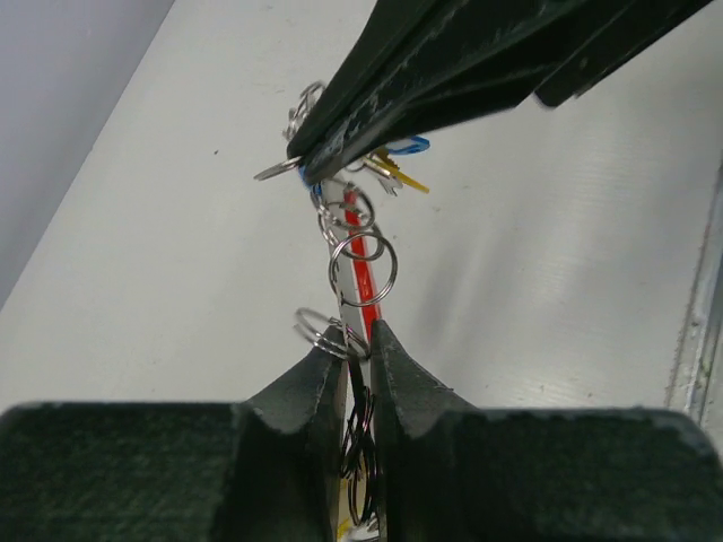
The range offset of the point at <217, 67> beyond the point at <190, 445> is 20.8 inches.
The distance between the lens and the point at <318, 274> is 15.6 inches.
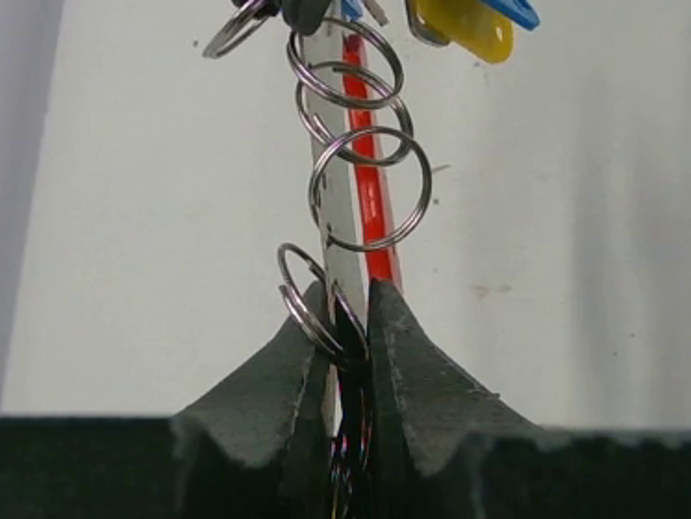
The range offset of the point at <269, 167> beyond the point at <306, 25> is 13.3 inches.
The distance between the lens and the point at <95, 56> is 25.2 inches.
